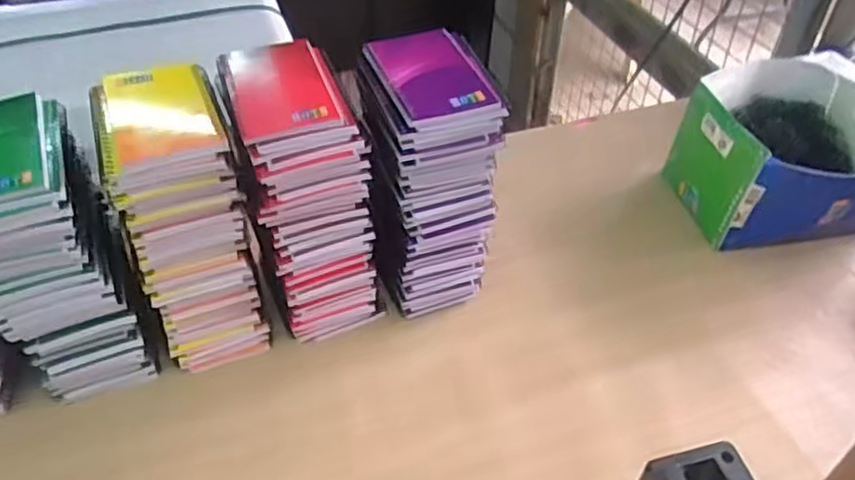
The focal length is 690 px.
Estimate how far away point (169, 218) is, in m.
0.585
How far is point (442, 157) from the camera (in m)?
0.636
